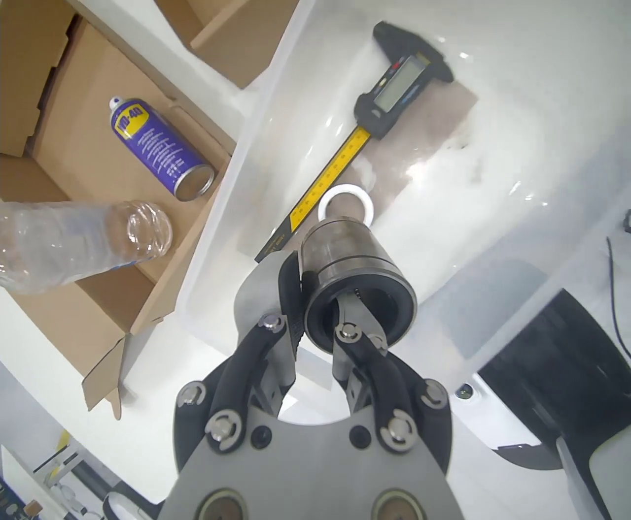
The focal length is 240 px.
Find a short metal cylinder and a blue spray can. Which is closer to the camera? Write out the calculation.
Short metal cylinder: pixel (352, 262), depth ≈ 11.4 cm
Blue spray can: pixel (156, 147), depth ≈ 19.9 cm
Comparison: 11.4 < 19.9
Answer: short metal cylinder
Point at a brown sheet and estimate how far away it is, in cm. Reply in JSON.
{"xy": [434, 123], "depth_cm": 18.9}
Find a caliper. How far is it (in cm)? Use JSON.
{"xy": [389, 93], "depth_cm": 17.5}
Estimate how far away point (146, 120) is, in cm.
19.9
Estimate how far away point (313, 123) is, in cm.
20.9
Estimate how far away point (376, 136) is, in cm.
18.8
